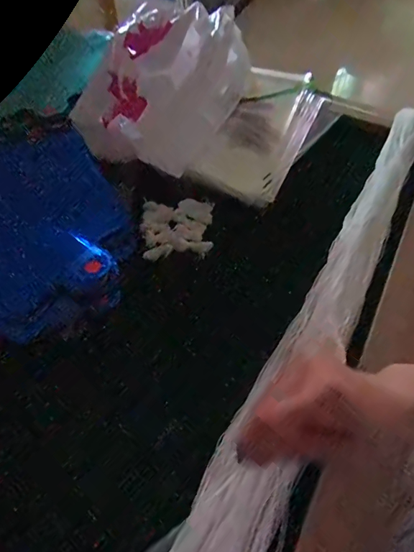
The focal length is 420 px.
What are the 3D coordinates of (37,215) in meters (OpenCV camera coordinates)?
(-0.177, -0.063, 0.433)

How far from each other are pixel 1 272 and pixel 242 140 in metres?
0.30

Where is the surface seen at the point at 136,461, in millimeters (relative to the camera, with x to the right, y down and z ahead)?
(-65, 172, 388)

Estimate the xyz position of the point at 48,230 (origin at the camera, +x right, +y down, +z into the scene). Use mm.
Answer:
(-163, -47, 428)

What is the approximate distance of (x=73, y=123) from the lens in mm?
508

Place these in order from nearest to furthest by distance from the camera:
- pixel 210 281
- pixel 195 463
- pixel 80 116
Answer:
pixel 195 463 → pixel 210 281 → pixel 80 116

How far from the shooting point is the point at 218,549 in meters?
0.31

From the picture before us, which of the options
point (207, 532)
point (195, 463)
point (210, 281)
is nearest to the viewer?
point (207, 532)

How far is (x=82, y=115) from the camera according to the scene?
1.660 feet

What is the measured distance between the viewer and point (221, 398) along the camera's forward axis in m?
0.43

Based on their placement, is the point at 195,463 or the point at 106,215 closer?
the point at 195,463

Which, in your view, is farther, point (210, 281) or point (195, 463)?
point (210, 281)

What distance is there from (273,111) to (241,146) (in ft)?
0.27

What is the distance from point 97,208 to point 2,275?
0.12 meters

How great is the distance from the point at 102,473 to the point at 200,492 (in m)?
0.10

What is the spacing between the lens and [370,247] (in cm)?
41.1

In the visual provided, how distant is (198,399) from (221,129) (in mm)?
305

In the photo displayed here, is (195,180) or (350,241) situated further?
(195,180)

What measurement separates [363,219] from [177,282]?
202 mm

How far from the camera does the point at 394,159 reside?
470mm

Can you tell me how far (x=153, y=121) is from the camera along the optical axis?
453 mm

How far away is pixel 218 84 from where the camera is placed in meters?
0.51

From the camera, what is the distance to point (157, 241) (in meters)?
0.45
